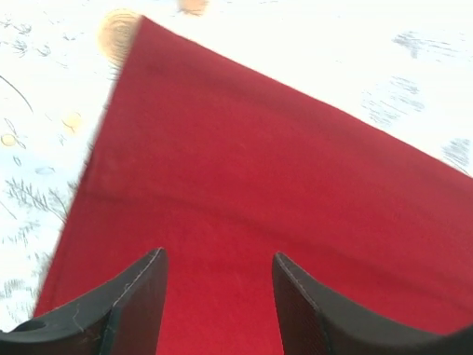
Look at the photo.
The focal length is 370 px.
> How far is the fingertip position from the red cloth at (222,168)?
That's about 13.4 centimetres.
